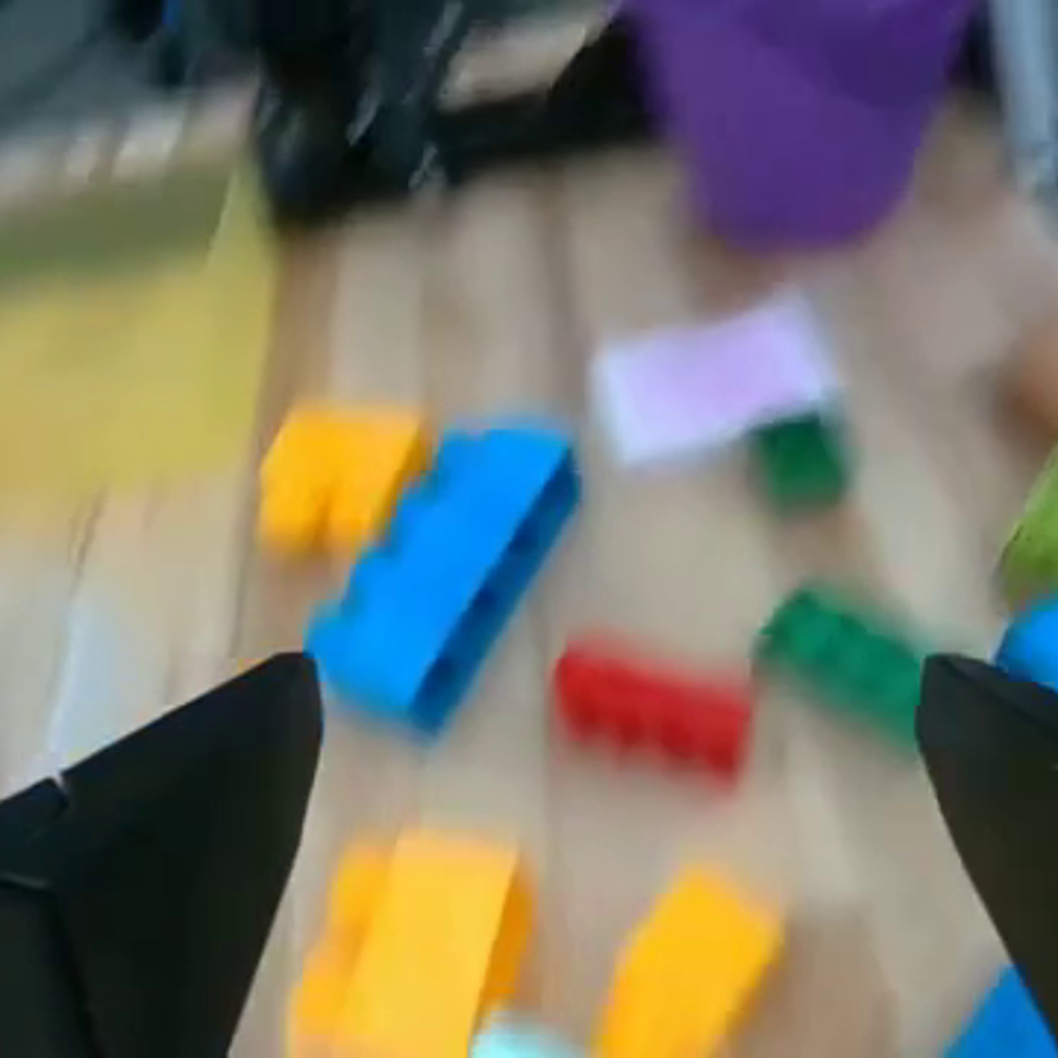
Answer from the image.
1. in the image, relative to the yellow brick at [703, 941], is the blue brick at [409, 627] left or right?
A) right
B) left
B) left
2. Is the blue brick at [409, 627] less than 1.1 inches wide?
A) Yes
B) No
B) No
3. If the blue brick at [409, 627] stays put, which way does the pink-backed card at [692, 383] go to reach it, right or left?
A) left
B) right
A) left
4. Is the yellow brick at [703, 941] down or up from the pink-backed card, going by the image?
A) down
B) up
A) down
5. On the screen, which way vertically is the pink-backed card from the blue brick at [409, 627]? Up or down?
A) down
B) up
B) up
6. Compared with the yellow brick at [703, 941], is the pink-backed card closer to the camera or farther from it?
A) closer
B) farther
B) farther
